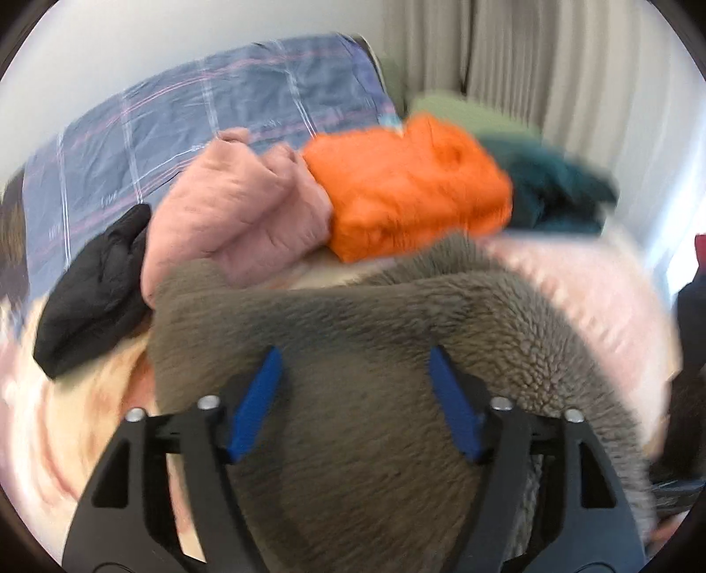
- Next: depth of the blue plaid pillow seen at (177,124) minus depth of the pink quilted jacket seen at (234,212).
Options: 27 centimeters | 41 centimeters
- 41 centimeters
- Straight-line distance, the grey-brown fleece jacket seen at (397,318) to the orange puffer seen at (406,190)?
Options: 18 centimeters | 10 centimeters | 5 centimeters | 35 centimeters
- 18 centimeters
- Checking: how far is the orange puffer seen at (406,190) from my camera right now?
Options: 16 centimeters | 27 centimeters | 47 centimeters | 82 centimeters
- 27 centimeters
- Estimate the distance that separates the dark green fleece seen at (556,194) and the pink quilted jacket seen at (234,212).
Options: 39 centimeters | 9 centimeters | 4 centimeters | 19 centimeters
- 39 centimeters
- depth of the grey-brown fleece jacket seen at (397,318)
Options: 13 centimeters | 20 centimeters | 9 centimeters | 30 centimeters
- 13 centimeters
